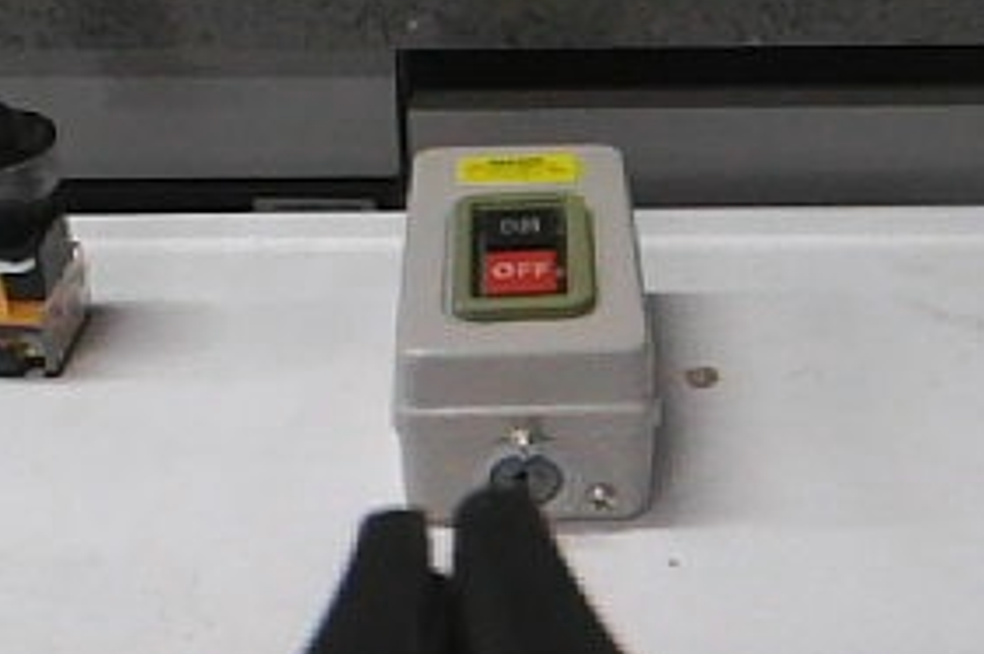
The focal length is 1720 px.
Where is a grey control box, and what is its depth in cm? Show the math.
Location: (527, 344)
Edges: (397, 333), (649, 333)
Size in the image = 649 − 397 = 252 px
Physical size ≈ 5.6 cm
Distance from the camera = focal length × physical size / size in the image = 1720 × 5.6 / 252 = 38.2 cm
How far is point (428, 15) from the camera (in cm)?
49.7
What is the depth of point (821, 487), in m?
0.41
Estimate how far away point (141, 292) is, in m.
0.50
